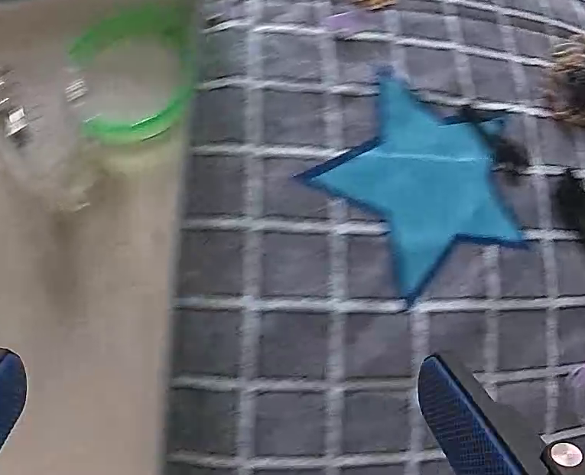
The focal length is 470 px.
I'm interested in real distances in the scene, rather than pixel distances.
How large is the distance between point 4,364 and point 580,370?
28.6cm

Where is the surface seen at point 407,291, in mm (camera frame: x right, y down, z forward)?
(59, 28, 238)

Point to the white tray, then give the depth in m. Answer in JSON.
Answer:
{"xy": [77, 421], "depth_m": 0.206}

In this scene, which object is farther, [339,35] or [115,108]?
[339,35]

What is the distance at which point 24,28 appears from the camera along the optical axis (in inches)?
9.23

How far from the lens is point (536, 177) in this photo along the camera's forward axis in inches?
10.23

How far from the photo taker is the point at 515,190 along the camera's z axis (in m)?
0.256

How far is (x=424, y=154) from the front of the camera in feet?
0.835

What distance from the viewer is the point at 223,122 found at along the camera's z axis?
0.246m

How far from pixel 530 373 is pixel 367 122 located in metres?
0.169

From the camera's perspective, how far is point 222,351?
0.222 meters

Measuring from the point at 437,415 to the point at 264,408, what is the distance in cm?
13.1

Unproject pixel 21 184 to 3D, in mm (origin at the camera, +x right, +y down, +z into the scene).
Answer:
(-146, -28, 225)

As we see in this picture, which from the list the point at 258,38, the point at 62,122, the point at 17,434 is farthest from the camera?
the point at 258,38

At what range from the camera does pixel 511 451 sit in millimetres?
75

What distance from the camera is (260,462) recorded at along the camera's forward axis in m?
0.213

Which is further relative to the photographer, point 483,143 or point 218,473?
point 483,143

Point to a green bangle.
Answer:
(134,81)
